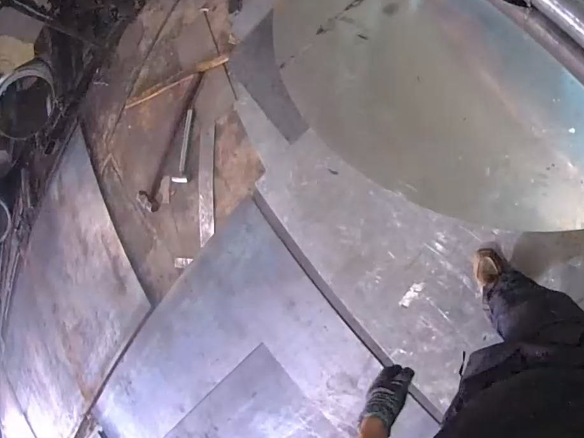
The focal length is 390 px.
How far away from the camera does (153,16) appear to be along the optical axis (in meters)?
2.248

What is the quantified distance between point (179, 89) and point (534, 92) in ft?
5.716

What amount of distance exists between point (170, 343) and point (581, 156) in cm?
202.7

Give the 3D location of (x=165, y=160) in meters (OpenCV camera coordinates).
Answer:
(-0.710, -0.297, 2.045)

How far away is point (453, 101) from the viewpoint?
1002mm

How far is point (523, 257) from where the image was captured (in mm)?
1182

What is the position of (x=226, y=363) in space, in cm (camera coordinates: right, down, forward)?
(-35.0, 66.0, 175.2)

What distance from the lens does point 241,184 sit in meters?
1.759

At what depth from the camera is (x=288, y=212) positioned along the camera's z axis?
1.593 meters

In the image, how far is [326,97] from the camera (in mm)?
1175

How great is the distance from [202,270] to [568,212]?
5.116ft

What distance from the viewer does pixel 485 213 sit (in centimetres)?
93.7

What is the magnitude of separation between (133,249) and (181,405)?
900mm

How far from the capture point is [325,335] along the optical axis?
1497 mm

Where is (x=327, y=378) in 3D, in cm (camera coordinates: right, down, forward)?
(10.8, 64.5, 150.5)

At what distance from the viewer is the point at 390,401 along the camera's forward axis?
62.2 centimetres
